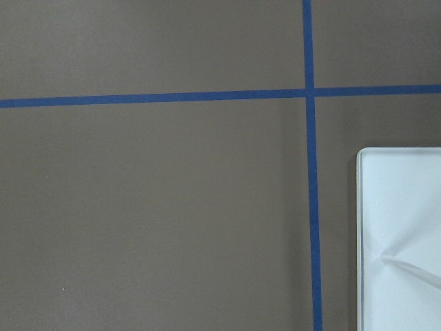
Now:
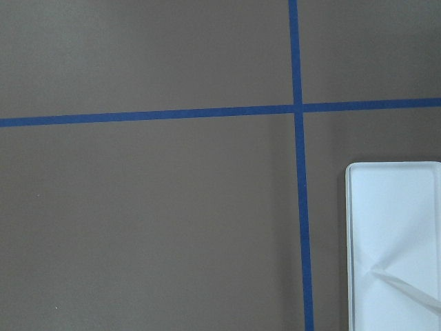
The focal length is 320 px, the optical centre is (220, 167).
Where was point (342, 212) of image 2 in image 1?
[353, 198]
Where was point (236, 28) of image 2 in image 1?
[248, 11]
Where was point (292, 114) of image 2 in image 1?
[303, 99]
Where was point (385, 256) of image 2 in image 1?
[395, 242]
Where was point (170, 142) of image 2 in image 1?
[180, 125]
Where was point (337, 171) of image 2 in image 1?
[348, 156]
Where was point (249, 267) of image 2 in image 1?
[257, 252]
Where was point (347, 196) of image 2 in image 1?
[358, 181]
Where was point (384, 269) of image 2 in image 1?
[394, 255]
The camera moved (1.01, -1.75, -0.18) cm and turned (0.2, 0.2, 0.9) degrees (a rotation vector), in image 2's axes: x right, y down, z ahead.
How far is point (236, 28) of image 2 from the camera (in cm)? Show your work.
In image 1: (248, 11)
Lens distortion: small
Corrected for the turn = (248, 11) rotated by (-0.2, -0.2, -0.9) degrees = (244, 12)
Parallax in y = 12 - 28 = -16 px
Pixels from centre = 12 - 167 = -155 px
Depth = (focal length * move down - pixels from centre * move ahead) / parallax = (320 * (-1.75) - (-155) * (-0.18)) / (-16) = (-560 - 27.9) / (-16) = -587.9 / (-16) = 36.7 cm
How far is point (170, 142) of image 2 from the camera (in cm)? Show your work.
In image 1: (180, 125)
Lens distortion: small
Corrected for the turn = (180, 125) rotated by (-0.2, -0.2, -0.9) degrees = (178, 127)
Parallax in y = 127 - 142 = -15 px
Pixels from centre = 127 - 167 = -40 px
Depth = (focal length * move down - pixels from centre * move ahead) / parallax = (320 * (-1.75) - (-40) * (-0.18)) / (-15) = (-560 - 7.2) / (-15) = -567.2 / (-15) = 37.8 cm
